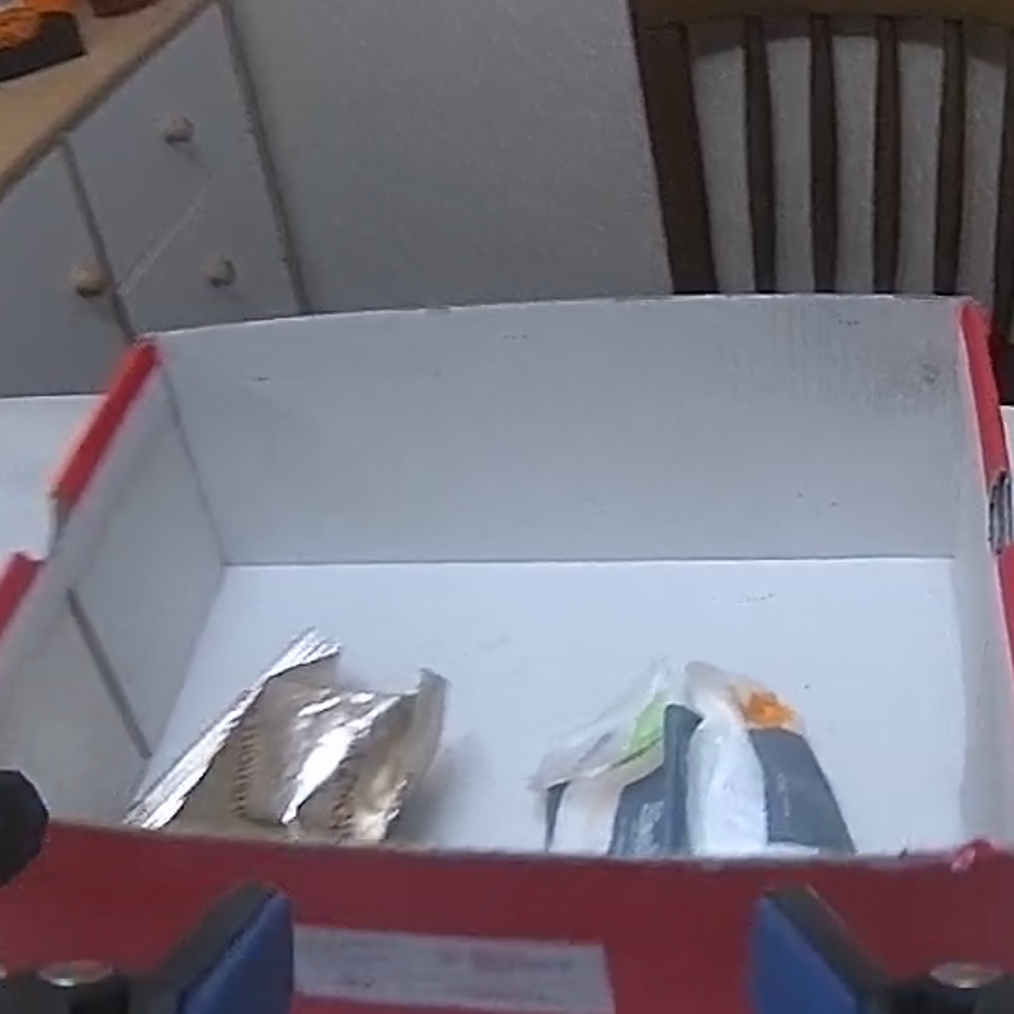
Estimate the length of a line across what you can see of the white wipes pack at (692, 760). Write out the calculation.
True size: about 8.4 cm
Edge pixels: (538, 765), (817, 756)
Size in pixels = sqrt((817 - 538)^2 + (765 - 756)^2) = 279 px
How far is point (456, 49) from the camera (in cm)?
113.4
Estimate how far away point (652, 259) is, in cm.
124.1
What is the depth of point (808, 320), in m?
0.421
